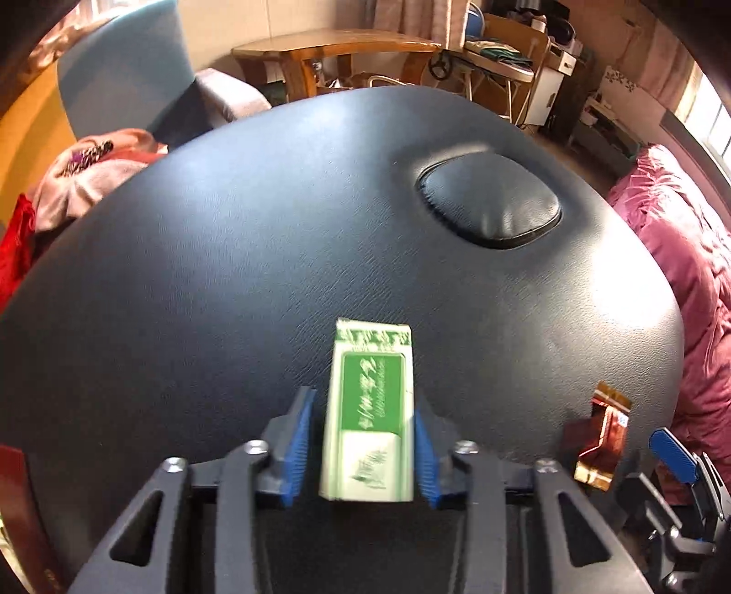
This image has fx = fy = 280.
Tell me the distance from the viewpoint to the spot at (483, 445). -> 12.2cm.
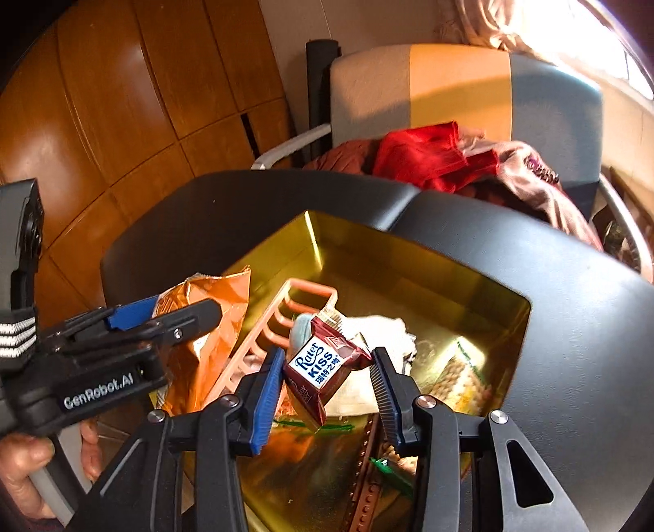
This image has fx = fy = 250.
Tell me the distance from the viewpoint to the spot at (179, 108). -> 76.7cm.
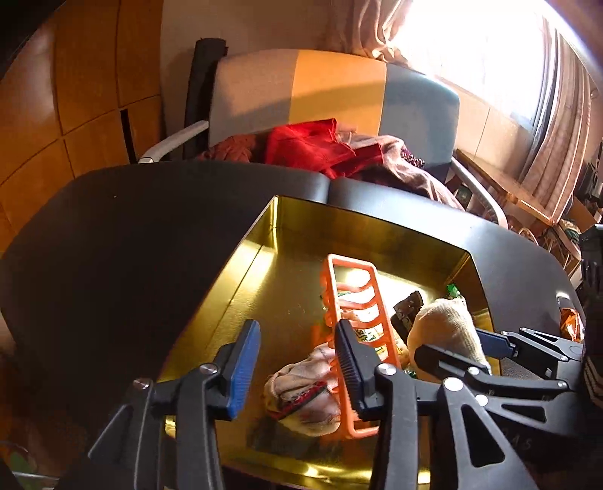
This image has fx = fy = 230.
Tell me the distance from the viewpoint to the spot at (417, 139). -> 77.8cm.
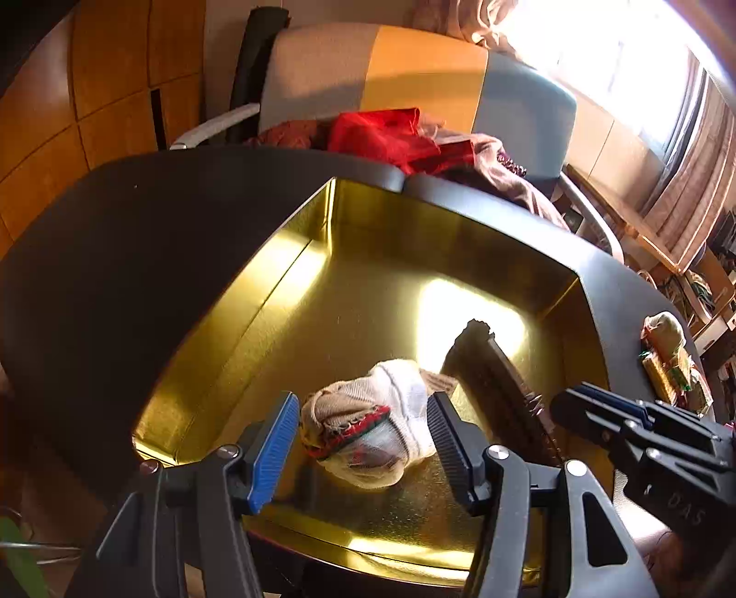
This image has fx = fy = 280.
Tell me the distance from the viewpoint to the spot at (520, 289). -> 26.8cm.
